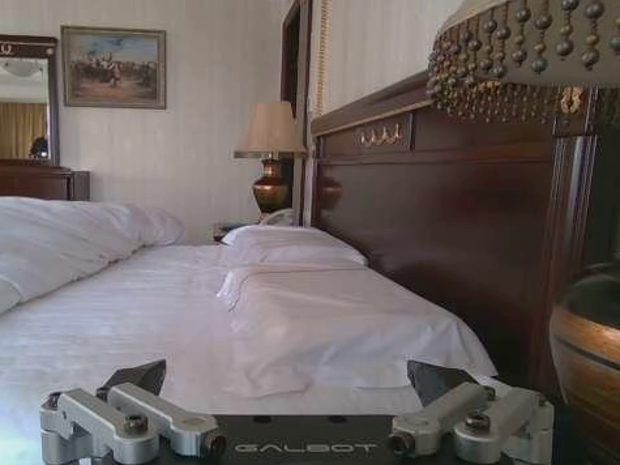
Which is farther away in this picture, the pillows at column 287, row 247 or pixel column 13, row 320? Reply in plain English.
Answer: The pillows at column 287, row 247 is further.
Which is farther away in this picture, pixel column 354, row 340 or pixel column 484, row 272? Reply in plain English.
Answer: Pixel column 484, row 272 is further.
Which is farther away in this picture, pixel column 283, row 280 or pixel column 192, row 255? Reply in plain English.
Answer: Pixel column 192, row 255 is further.
